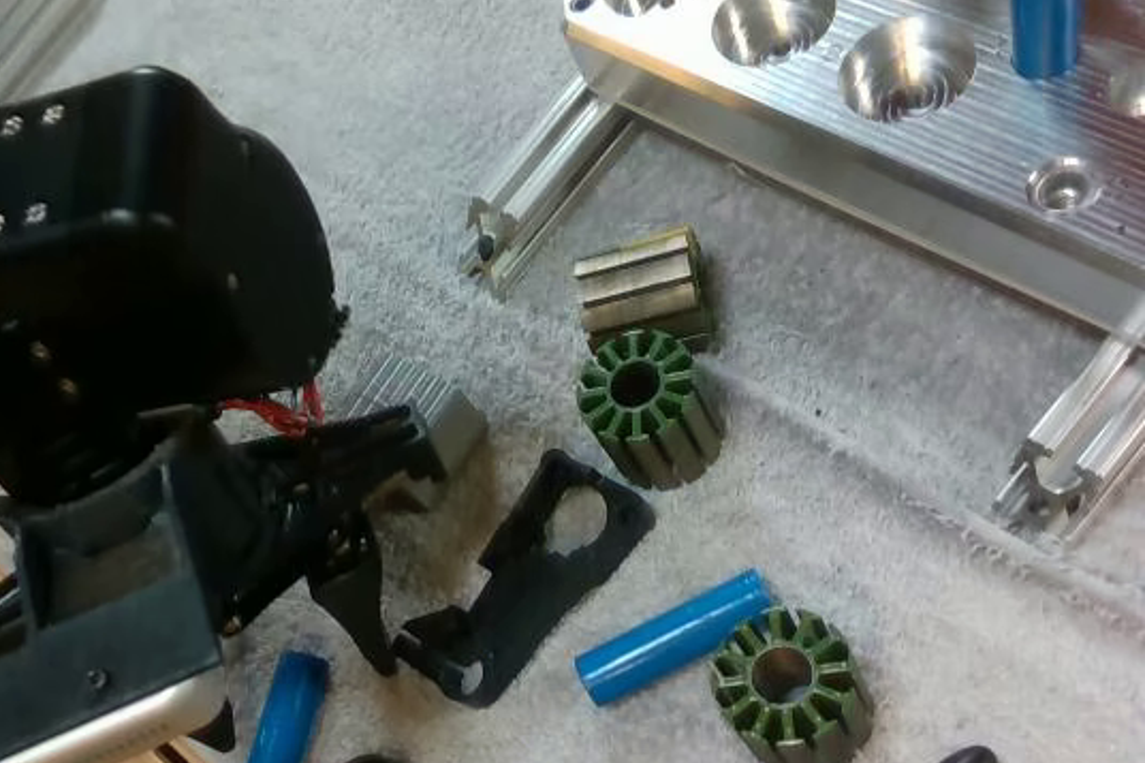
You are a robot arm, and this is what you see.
Would you say the blue cylinder at [686, 633] is wider than 4 centimetres?
no
How far does the camera sit from the blue cylinder at [686, 633]? No need to be exact.
In camera coordinates, the blue cylinder at [686, 633] has a depth of 40 centimetres.
Roughly how long would you say the blue cylinder at [686, 633] is? No need to be exact.
The longest visible dimension of the blue cylinder at [686, 633] is 6 centimetres.
